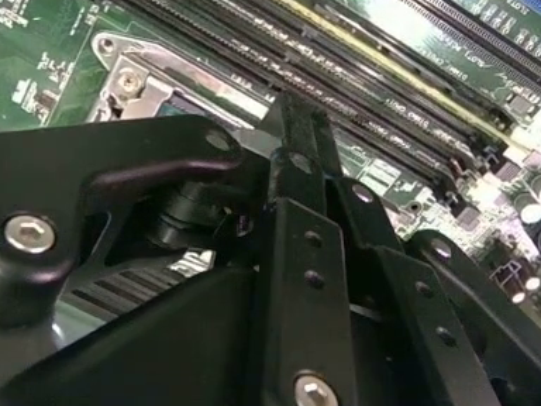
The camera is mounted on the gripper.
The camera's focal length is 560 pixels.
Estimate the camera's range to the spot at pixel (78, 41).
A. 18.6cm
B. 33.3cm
A.
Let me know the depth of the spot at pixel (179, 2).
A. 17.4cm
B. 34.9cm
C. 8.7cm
A.
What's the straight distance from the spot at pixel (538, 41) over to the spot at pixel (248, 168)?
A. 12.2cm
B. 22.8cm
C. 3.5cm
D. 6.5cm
A.
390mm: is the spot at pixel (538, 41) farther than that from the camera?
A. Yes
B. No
B.
